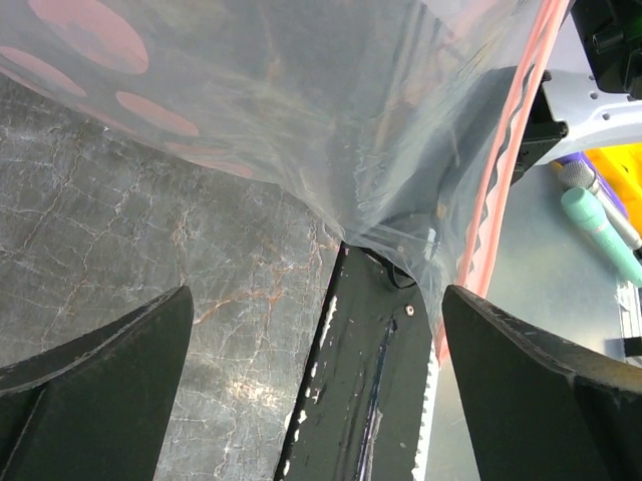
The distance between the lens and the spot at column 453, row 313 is 13.5 cm.
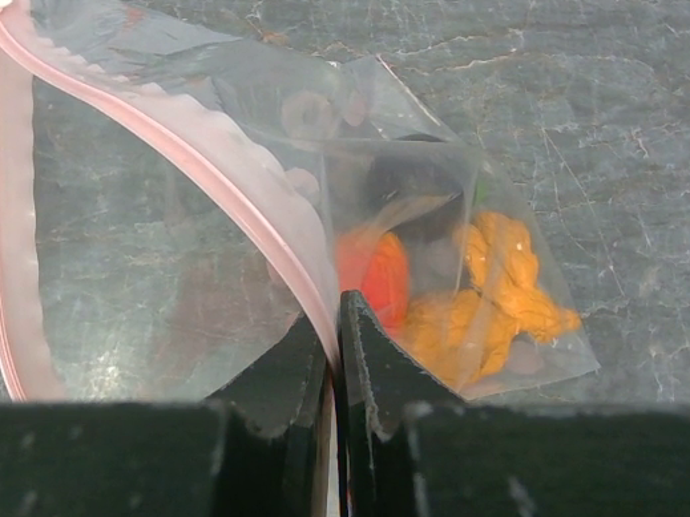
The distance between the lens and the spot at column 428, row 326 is 34.5 cm.
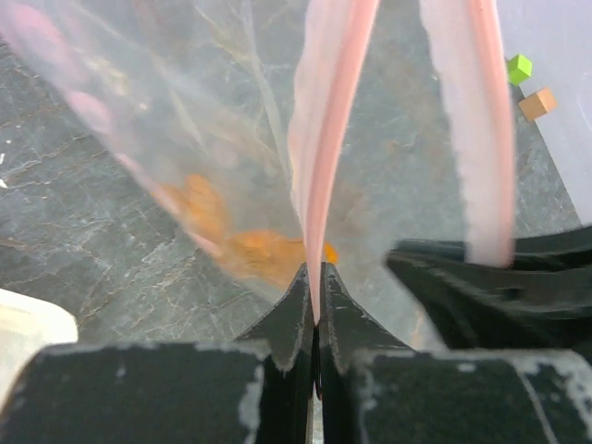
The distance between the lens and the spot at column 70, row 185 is 29.7 cm.
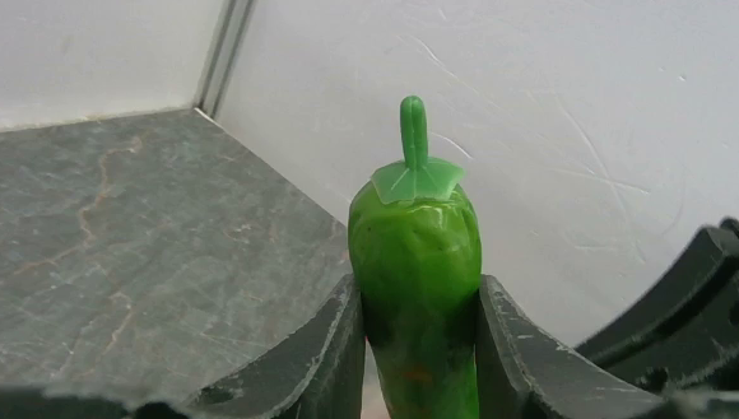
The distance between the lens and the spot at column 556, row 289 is 64.6 cm.
